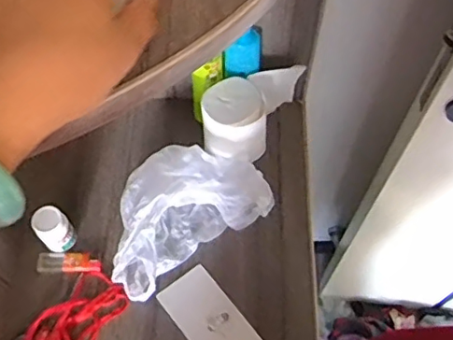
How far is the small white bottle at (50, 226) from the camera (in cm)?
68.4
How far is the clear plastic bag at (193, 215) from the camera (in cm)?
68.7
